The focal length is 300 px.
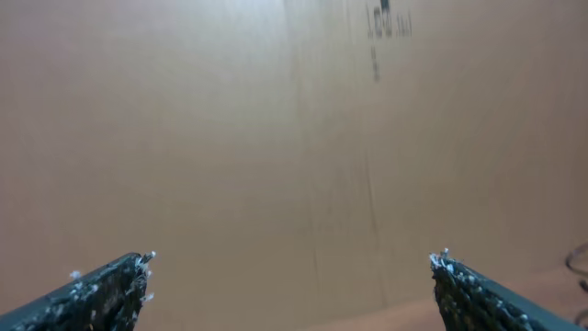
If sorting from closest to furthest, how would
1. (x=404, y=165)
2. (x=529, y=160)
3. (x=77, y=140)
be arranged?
(x=77, y=140), (x=404, y=165), (x=529, y=160)

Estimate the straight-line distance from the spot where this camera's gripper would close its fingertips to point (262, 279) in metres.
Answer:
0.572

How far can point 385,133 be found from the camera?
68.6cm

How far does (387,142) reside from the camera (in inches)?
27.02

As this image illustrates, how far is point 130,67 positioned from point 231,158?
0.277m

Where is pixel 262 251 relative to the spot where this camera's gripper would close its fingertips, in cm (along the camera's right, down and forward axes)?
(-6.8, 14.5, 53.3)

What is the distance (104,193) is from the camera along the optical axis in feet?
1.915

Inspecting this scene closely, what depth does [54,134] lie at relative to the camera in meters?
0.575

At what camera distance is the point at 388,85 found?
2.273 ft

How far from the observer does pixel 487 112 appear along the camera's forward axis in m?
0.731

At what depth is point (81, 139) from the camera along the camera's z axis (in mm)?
582

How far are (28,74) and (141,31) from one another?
22.6 cm

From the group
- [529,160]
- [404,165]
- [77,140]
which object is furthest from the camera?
[529,160]

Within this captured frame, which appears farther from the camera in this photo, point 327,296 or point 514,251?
point 514,251

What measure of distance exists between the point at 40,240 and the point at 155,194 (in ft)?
0.732

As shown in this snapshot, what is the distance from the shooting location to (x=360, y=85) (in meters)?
0.682

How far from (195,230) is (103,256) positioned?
0.590 feet

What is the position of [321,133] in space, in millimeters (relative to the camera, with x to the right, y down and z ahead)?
(57, -72, 661)

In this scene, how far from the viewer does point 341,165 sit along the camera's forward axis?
66.6cm

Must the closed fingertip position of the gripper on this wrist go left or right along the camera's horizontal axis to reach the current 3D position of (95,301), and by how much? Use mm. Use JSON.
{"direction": "left", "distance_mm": 47}

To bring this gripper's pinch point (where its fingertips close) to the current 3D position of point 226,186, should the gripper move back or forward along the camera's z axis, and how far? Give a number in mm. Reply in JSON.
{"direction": "forward", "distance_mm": 527}

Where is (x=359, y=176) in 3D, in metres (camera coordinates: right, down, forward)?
(0.145, 0.022, 0.672)

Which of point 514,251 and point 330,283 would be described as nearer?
point 330,283

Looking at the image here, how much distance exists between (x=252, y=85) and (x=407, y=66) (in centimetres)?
36.8

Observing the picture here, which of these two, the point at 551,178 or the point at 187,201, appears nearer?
the point at 187,201

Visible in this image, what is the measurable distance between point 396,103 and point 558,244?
55.1 centimetres

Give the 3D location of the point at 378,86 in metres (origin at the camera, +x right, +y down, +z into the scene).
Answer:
(0.193, -0.183, 0.689)
